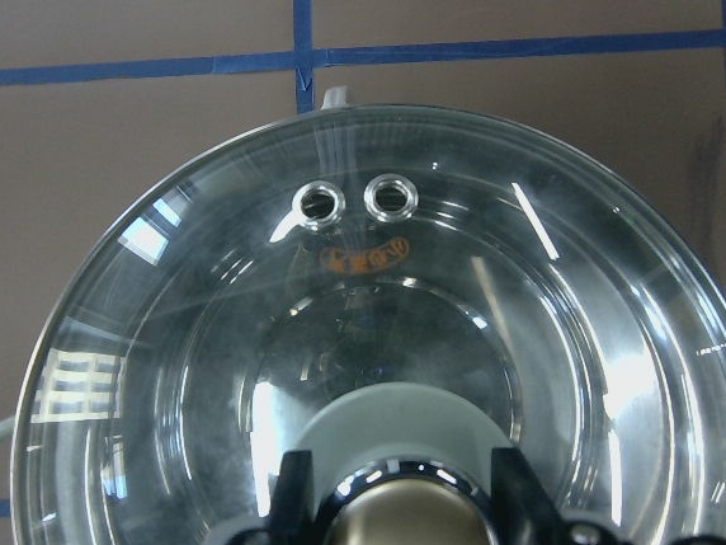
> depth of the spot at (196, 446)
Measure in mm.
265
> What is the depth value of the spot at (232, 277), in mm?
257
> which is deeper the spot at (503, 400) or the spot at (100, 98)
spot at (100, 98)
> How far is the spot at (224, 60) from me, looking through this camera, in mm?
324
